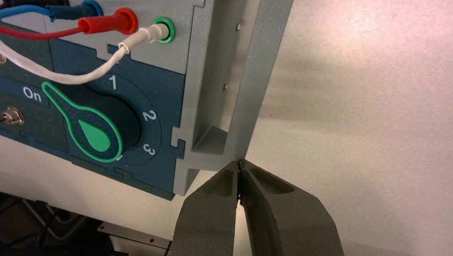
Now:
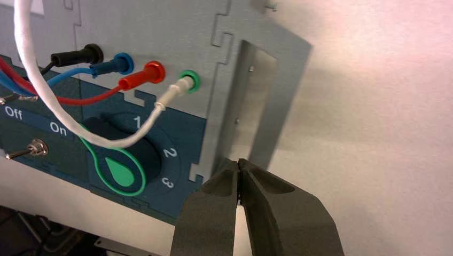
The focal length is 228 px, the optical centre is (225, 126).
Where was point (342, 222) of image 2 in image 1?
[343, 197]
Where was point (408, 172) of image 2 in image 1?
[414, 141]
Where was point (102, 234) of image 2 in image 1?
[101, 217]
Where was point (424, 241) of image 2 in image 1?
[430, 215]
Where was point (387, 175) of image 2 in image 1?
[392, 145]
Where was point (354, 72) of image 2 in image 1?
[357, 31]
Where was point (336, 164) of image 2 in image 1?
[337, 136]
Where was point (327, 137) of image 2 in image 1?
[327, 107]
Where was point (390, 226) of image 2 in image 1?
[394, 200]
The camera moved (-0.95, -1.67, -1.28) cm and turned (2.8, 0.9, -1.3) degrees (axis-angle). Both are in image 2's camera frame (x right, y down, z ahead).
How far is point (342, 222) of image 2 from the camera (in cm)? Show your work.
Same point in image 1: (343, 197)
Lens distortion: small
With the camera's turn undone = (343, 197) rotated by (-2.8, -0.9, 1.3) degrees = (339, 211)
Disparity in y = 211 - 222 = -11 px
Pixels from centre = 211 - 126 = 85 px
Depth = (focal length · move down - pixels from centre · move ahead) / disparity = (228 · (-1.67) - 85 · (-1.28)) / (-11) = (-380.76 - (-108.8)) / (-11) = -271.96 / (-11) = 24.7 cm
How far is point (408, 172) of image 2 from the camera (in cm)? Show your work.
Same point in image 1: (414, 141)
Lens distortion: small
With the camera's turn undone = (414, 141) rotated by (-2.8, -0.9, 1.3) degrees = (408, 156)
Disparity in y = 156 - 172 = -16 px
Pixels from centre = 156 - 126 = 30 px
Depth = (focal length · move down - pixels from centre · move ahead) / disparity = (228 · (-1.67) - 30 · (-1.28)) / (-16) = (-380.76 - (-38.4)) / (-16) = -342.36 / (-16) = 21.4 cm
